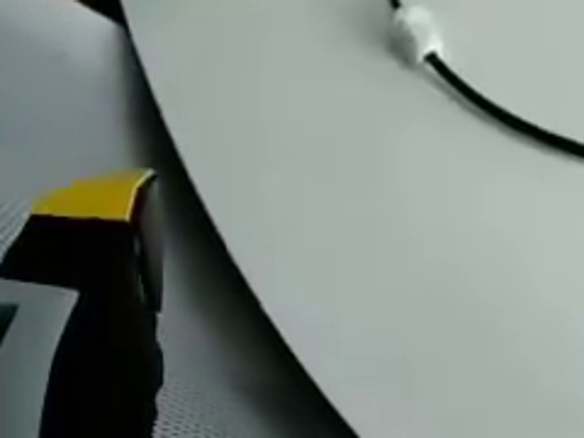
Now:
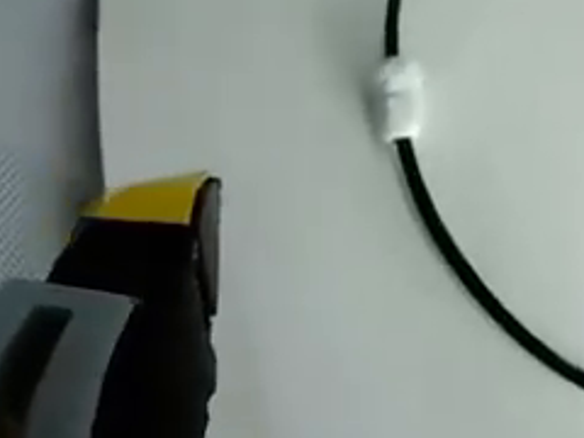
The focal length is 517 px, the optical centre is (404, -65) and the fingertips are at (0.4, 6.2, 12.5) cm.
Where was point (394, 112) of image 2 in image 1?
[416, 39]
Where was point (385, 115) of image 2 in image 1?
[411, 47]
